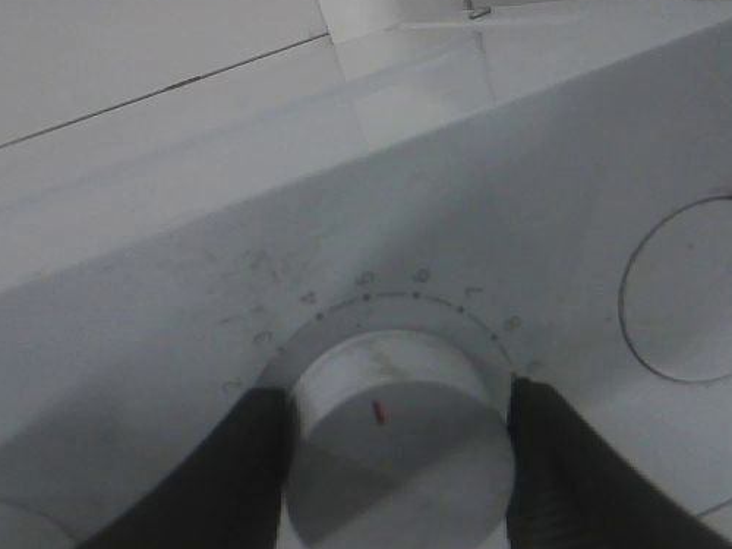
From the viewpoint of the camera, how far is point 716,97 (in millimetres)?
123

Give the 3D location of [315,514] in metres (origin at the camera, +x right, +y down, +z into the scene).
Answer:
(-0.008, 0.036, 0.113)

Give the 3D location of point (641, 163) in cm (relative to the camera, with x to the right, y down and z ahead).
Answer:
(4.7, -1.9, 12.4)

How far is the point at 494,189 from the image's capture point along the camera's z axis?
122 mm

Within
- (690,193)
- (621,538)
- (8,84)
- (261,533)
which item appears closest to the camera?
(621,538)

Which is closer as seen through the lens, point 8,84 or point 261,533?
point 261,533

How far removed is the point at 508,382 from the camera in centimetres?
13.2

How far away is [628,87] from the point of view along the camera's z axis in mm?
121

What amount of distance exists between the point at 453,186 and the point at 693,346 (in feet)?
0.186

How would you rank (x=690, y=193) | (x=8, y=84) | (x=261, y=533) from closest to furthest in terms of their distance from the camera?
(x=261, y=533) → (x=690, y=193) → (x=8, y=84)

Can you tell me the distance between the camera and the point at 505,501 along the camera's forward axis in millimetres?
114

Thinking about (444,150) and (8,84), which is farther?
(8,84)

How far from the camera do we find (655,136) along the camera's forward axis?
0.404ft

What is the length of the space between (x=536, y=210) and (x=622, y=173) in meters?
0.016

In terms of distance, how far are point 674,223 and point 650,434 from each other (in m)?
0.042

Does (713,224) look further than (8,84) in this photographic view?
No

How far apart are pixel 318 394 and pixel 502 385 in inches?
1.45

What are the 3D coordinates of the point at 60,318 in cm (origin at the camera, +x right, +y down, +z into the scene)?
(-4.8, 0.7, 11.8)

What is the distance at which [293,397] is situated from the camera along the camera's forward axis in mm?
122

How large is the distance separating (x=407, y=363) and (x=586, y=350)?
39mm

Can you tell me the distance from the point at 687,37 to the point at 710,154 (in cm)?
2.1

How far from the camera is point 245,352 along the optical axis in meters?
0.123

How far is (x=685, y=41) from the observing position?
0.120 m
